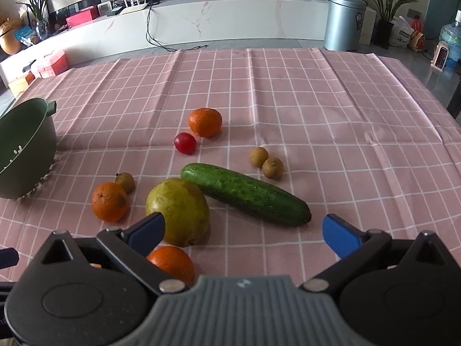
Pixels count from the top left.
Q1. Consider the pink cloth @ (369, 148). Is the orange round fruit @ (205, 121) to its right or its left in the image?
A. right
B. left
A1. B. left

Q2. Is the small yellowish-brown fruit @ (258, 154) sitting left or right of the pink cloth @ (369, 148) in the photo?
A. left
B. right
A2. A. left

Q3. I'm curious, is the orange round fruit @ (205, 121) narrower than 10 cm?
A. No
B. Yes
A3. B. Yes

